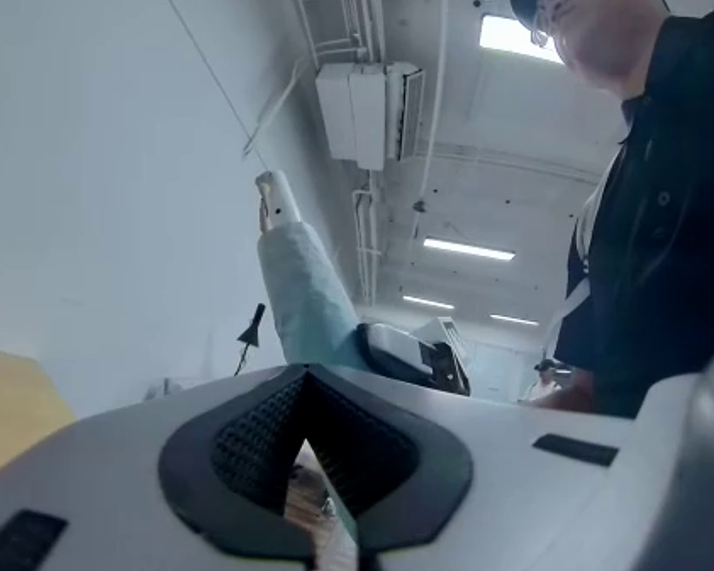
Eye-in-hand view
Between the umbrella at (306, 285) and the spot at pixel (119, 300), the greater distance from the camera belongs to the spot at pixel (119, 300).
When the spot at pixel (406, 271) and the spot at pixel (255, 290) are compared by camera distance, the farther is the spot at pixel (406, 271).
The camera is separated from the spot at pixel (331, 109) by 1.77 metres.
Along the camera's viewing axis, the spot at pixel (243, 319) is 1.79 metres out.
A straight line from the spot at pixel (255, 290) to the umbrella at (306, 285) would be 1.84 metres long.
